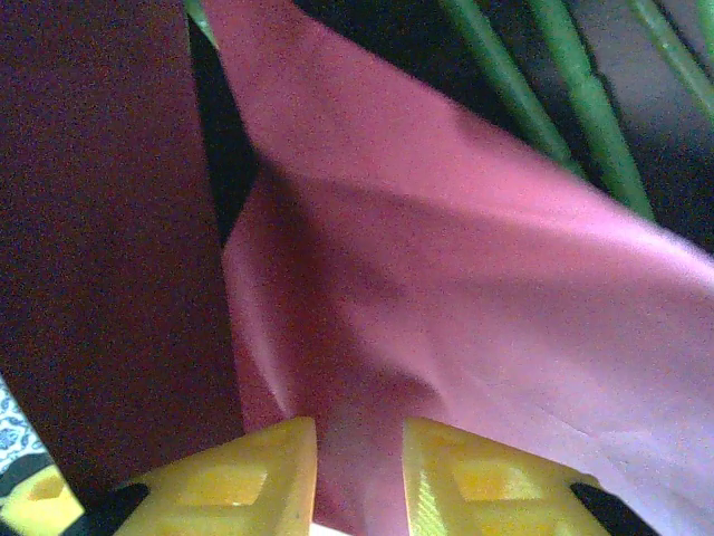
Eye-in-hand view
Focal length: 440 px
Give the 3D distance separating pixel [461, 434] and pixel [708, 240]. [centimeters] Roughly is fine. Approximately 6 centimeters.
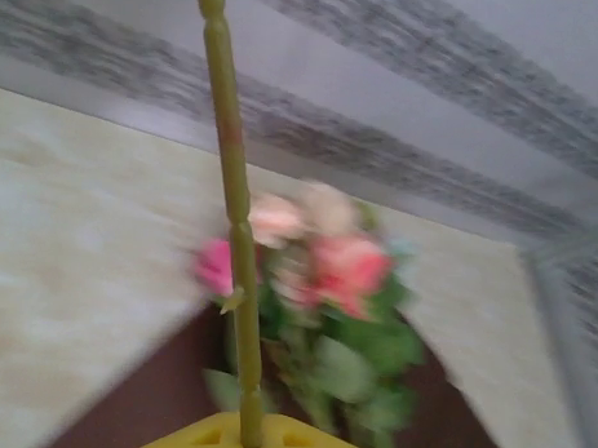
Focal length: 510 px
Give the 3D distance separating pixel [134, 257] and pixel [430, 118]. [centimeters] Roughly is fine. Approximately 31 centimeters.
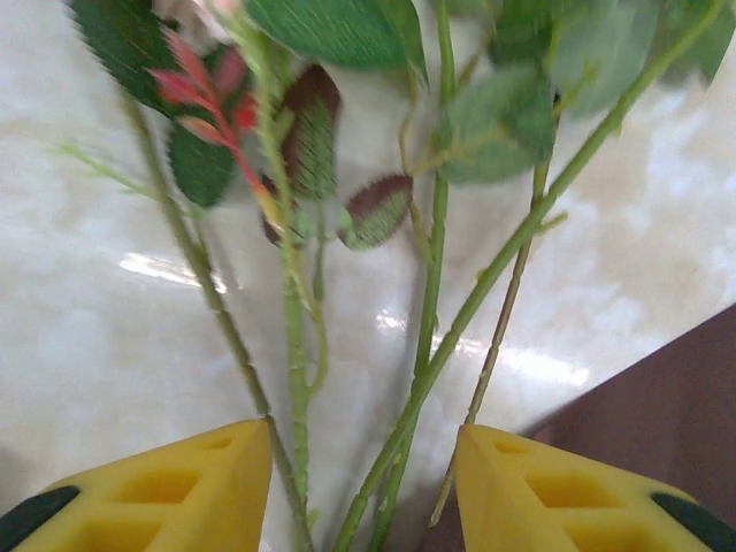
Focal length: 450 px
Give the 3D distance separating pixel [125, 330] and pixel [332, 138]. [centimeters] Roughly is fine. Approximately 9 centimeters.
